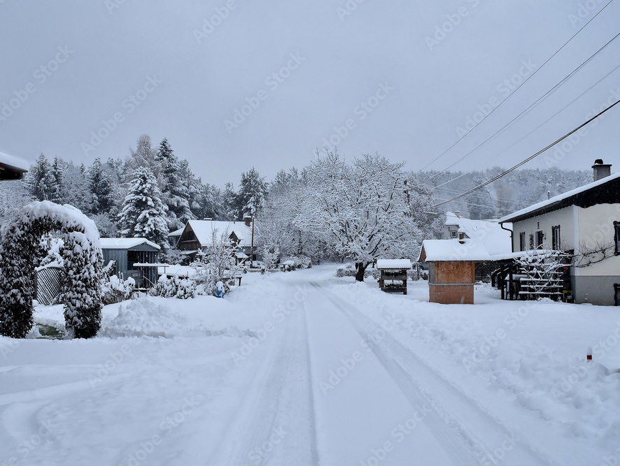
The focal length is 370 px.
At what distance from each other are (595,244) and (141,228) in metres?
42.1

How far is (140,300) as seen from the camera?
11.4m

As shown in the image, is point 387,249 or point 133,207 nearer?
point 387,249

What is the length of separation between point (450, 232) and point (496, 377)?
43493mm

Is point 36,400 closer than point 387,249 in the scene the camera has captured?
Yes

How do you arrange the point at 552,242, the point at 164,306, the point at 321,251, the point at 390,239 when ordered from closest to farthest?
1. the point at 164,306
2. the point at 552,242
3. the point at 390,239
4. the point at 321,251

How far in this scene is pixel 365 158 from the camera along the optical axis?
31.8m

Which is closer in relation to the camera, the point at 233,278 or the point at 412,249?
the point at 233,278

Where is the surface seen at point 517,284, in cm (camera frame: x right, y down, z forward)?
(1097, 268, 1963)

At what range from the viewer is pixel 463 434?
14.0 ft

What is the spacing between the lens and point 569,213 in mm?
18213

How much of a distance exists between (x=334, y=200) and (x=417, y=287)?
951cm

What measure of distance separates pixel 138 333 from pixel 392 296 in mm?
13065

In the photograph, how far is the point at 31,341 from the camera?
7873 mm

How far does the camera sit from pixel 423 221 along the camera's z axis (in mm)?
47116

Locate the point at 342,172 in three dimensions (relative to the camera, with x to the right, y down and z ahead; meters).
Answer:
(2.83, -5.25, 31.92)

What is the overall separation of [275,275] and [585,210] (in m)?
26.7

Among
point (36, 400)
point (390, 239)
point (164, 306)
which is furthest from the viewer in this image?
point (390, 239)

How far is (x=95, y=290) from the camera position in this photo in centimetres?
926

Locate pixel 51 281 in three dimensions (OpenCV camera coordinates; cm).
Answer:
(-1201, 223, 1699)

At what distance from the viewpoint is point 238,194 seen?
7268cm

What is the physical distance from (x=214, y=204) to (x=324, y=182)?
43956 mm

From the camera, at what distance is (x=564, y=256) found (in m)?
17.7
